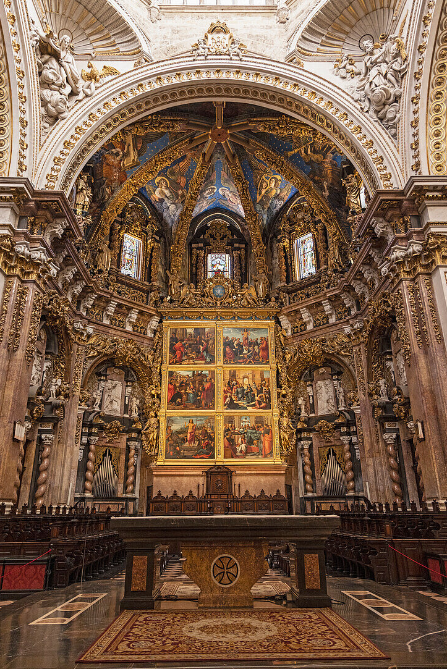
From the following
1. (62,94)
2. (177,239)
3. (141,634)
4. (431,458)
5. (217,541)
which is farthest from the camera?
(177,239)

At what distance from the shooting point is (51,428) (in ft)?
54.6

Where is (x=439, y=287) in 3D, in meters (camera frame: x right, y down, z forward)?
(5.69, -1.24, 12.43)

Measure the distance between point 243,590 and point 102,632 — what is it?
196cm

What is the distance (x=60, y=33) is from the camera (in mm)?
15912

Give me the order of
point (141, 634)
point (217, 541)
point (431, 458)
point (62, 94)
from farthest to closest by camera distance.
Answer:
1. point (62, 94)
2. point (431, 458)
3. point (217, 541)
4. point (141, 634)

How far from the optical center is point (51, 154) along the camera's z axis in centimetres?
1489

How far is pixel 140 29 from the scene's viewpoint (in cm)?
1647

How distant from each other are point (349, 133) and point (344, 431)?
444 inches

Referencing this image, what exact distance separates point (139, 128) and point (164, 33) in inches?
131

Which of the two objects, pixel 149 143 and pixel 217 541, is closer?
pixel 217 541

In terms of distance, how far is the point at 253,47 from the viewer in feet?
55.5

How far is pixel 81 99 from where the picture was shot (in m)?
15.8

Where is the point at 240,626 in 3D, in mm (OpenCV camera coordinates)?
(181, 3158, 5115)

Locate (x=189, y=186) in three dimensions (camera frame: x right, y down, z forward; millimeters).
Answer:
(-1650, -7200, 22895)

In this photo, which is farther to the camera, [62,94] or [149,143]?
[149,143]

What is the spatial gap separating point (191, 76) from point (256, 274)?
982cm

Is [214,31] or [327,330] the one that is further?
[327,330]

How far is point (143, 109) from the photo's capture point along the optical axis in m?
16.8

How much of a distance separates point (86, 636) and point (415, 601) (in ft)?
14.9

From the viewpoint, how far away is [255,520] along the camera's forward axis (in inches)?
242

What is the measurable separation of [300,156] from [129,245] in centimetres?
891

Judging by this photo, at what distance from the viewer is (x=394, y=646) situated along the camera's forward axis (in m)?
4.41
